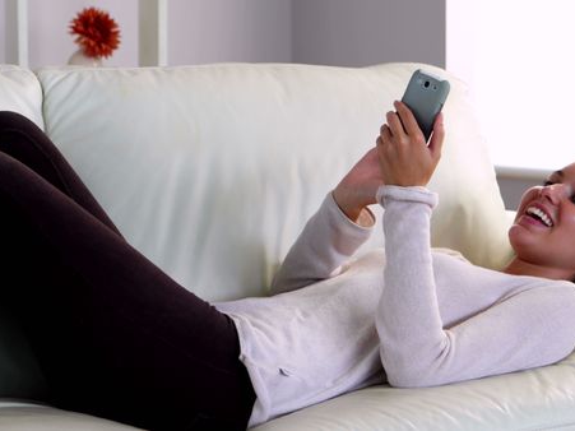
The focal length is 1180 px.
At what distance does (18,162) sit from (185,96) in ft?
1.64

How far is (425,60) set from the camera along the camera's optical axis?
421 centimetres

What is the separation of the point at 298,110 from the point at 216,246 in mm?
311

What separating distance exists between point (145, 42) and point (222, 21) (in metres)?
0.72

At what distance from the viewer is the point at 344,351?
5.66 feet

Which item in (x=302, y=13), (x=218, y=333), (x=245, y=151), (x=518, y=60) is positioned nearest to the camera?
(x=218, y=333)

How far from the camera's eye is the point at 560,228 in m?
1.96

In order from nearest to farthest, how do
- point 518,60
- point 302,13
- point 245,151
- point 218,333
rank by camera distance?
point 218,333 < point 245,151 < point 518,60 < point 302,13

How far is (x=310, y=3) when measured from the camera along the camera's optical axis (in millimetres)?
4777

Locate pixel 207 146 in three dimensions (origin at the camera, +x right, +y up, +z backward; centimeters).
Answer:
(-14, 12, -201)

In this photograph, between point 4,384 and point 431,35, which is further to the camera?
point 431,35

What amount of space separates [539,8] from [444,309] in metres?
2.35

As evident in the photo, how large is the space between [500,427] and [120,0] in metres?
3.15

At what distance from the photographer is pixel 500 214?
2.28m

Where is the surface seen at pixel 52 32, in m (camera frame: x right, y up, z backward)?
(-0.84, 0.66, -4.25)

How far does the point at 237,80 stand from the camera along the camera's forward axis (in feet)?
6.92

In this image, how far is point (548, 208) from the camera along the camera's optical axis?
1.98 metres

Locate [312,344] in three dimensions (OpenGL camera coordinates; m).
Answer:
(0.04, -0.19, -1.70)

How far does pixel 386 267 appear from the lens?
166 cm

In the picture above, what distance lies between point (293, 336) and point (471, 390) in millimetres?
266

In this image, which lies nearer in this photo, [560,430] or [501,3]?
[560,430]

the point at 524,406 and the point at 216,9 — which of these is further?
the point at 216,9

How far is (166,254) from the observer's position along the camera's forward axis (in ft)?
6.41
